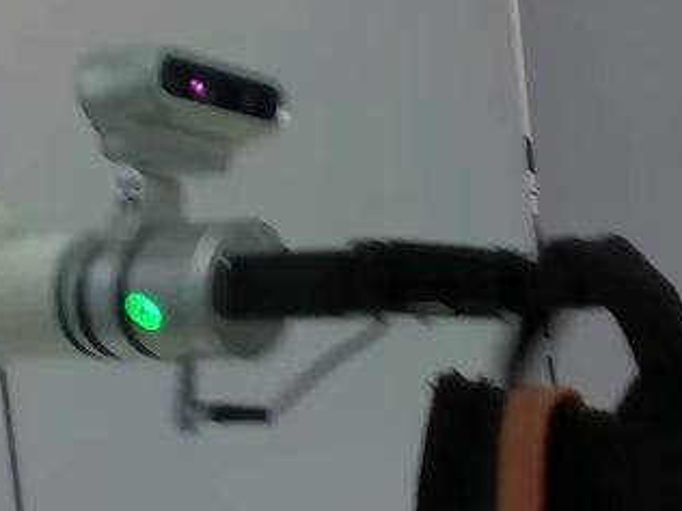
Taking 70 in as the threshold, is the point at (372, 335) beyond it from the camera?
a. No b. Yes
a

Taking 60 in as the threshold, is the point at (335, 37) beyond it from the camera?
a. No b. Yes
a

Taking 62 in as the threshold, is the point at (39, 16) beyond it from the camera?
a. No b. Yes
a

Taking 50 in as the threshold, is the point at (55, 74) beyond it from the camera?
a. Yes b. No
b

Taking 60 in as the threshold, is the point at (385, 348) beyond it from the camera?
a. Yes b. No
b

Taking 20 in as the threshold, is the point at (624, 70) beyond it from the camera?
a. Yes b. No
a

